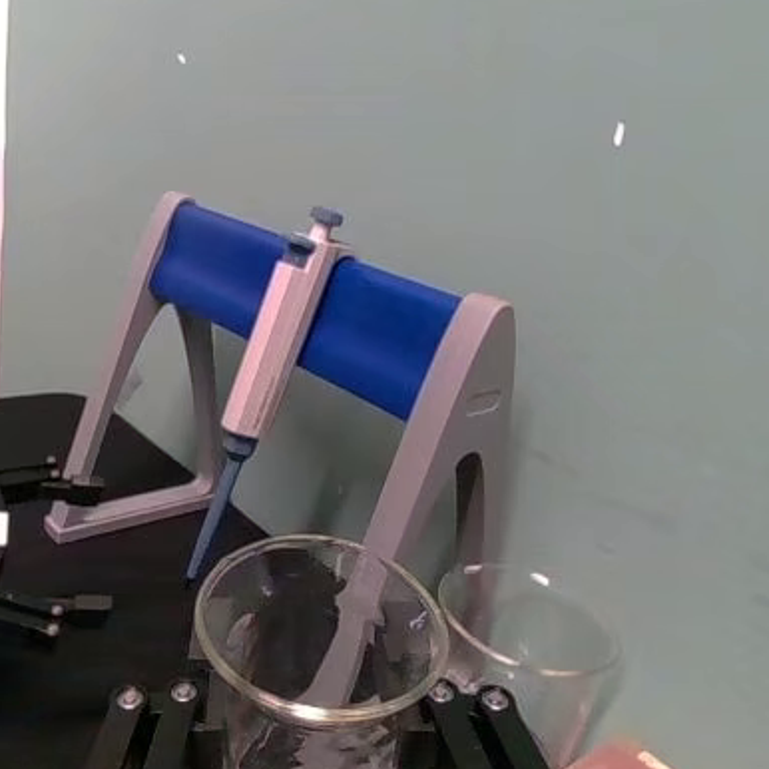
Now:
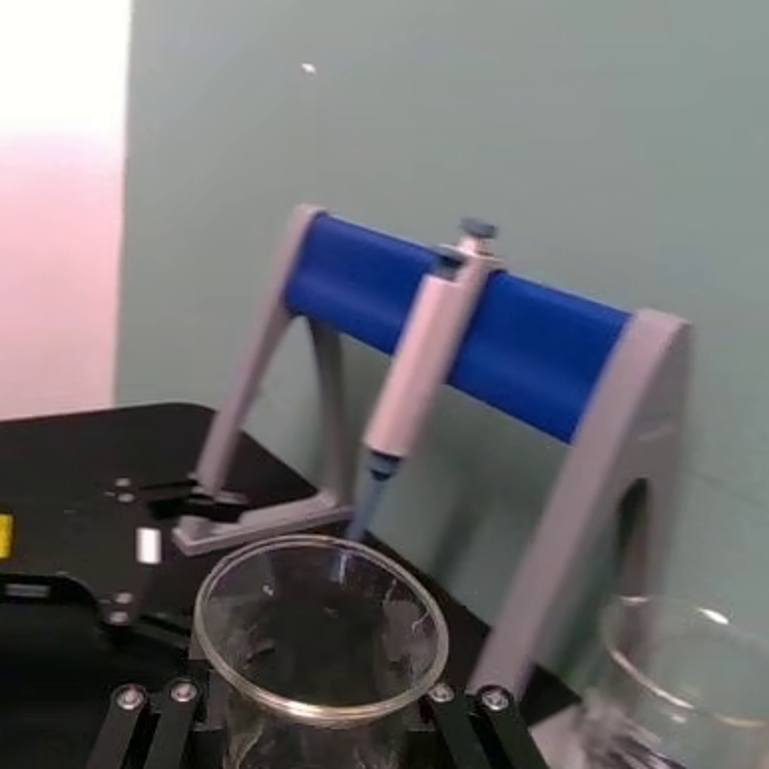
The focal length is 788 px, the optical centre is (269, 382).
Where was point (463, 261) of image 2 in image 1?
[311, 248]
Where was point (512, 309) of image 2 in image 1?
[357, 294]
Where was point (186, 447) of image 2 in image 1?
[63, 438]
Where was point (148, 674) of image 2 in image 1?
[9, 660]
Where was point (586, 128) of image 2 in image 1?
[432, 125]
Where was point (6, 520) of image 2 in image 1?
out of view
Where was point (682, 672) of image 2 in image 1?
[513, 632]
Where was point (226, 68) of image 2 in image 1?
[101, 58]
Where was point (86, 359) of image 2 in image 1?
out of view
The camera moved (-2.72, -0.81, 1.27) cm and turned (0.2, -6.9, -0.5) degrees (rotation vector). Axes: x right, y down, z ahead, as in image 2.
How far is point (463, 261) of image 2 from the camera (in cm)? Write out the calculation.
Match in image 1: (311, 248)
Lens distortion: small
Corrected for the turn = (311, 248) rotated by (-0.2, 6.9, 0.5) degrees = (408, 250)
Parallax in x = 408 - 463 = -55 px
Pixels from centre = 408 - 269 = 139 px
Depth = (focal length * move right - pixels from centre * move ahead) / parallax = (788 * (-2.72) - 139 * 1.27) / (-55) = (-2143.36 - 176.53) / (-55) = -2319.89 / (-55) = 42.2 cm
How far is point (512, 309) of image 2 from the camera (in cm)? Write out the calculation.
Match in image 1: (357, 294)
Lens distortion: small
Corrected for the turn = (357, 294) rotated by (-0.2, 6.9, 0.5) degrees = (456, 296)
Parallax in x = 456 - 512 = -56 px
Pixels from centre = 456 - 269 = 187 px
Depth = (focal length * move right - pixels from centre * move ahead) / parallax = (788 * (-2.72) - 187 * 1.27) / (-56) = (-2143.36 - 237.49) / (-56) = -2380.85 / (-56) = 42.5 cm
